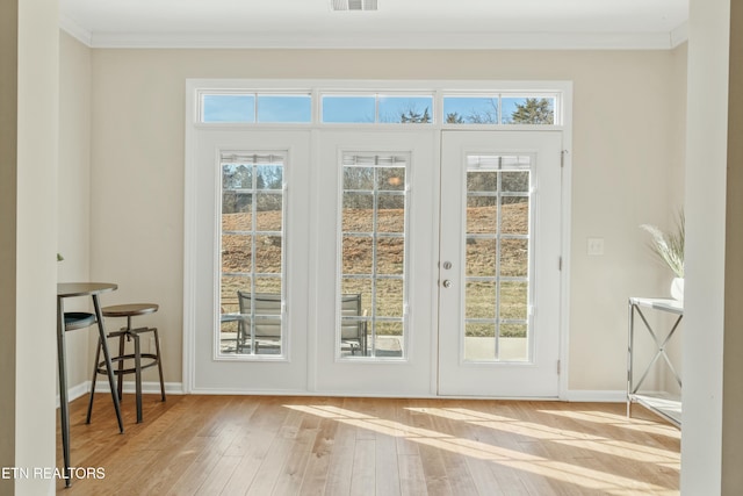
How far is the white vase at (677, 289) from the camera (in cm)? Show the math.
Opposite edges: (678, 277), (678, 301)
True span ≈ 15.9 cm
Apparent span = 301 - 277 = 24 px
Focal length ≈ 530 px
Depth = focal length · true span / apparent span = 530 · 15.9 / 24 = 351.1 cm
